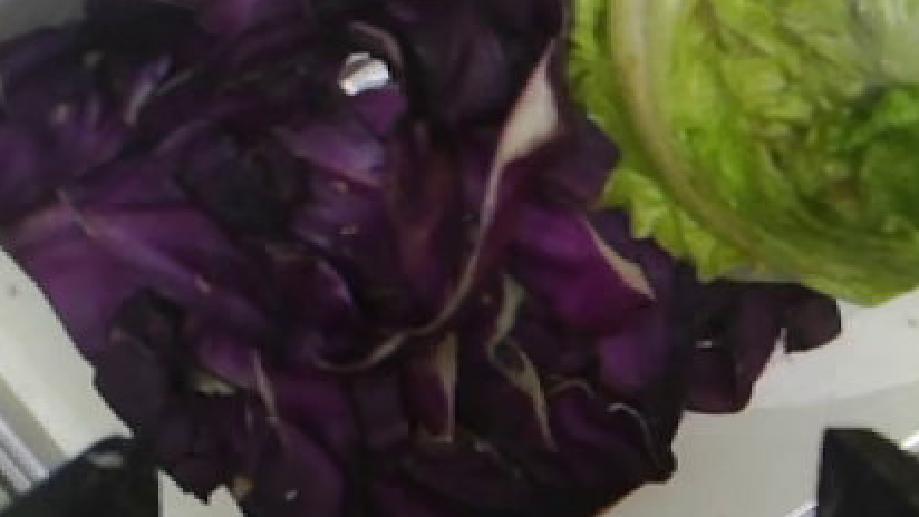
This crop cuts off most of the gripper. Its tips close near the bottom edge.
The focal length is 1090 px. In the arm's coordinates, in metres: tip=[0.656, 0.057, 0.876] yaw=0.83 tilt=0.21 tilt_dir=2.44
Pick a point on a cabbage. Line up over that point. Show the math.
Cabbage: at (371, 335)
Going straight down, the gripper lands at: (487, 353)
Gap right in the picture ≈ -0.020 m
Gap up in the picture ≈ 0.005 m
Picture right, in the arm's axes = (cos(yaw), sin(yaw)) = (cos(0.83), sin(0.83)) = (0.675, 0.738)
Picture up, in the arm's axes = (-sin(yaw), cos(yaw)) = (-0.738, 0.675)
Move = gap right * picture right + gap up * picture up = -0.020 * (0.675, 0.738) + 0.005 * (-0.738, 0.675) = (-0.017, -0.011) m
Target = tip + move = (0.656, 0.057) + (-0.017, -0.011) = (0.639, 0.046) m
Length of the move = sqrt((-0.017)^2 + (-0.011)^2) = 0.02025 m
Already lined up (within 0.02 m)? 0.02025 >= 0.02, so no
